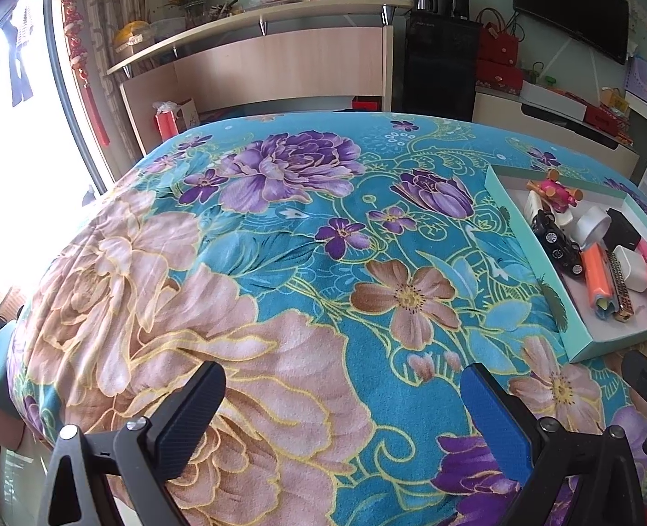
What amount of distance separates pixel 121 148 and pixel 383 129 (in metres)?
1.47

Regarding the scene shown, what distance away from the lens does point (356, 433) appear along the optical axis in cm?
13.2

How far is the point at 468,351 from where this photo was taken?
0.511 ft

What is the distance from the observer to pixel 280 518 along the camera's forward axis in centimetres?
10.1

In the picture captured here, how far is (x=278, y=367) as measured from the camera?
163 millimetres

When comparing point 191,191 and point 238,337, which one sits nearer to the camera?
point 238,337

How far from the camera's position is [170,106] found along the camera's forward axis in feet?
3.62

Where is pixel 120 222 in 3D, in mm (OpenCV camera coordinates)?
(-255, -54, 285)

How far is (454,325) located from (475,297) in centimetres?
3.3

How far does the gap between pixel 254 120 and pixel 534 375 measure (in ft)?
1.84

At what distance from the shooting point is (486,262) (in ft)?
0.68

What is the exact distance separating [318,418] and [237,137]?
1.442ft

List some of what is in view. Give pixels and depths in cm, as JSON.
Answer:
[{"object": "floral blanket", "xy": [290, 241], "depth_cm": 23.8}]

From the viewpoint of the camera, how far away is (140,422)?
6.2 centimetres

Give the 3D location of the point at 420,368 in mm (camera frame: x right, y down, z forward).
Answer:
(57, 62, 152)

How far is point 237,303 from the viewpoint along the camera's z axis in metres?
0.20

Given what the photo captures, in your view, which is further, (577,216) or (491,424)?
(577,216)

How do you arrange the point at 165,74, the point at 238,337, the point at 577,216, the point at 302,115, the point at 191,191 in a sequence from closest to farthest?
the point at 238,337, the point at 577,216, the point at 191,191, the point at 302,115, the point at 165,74
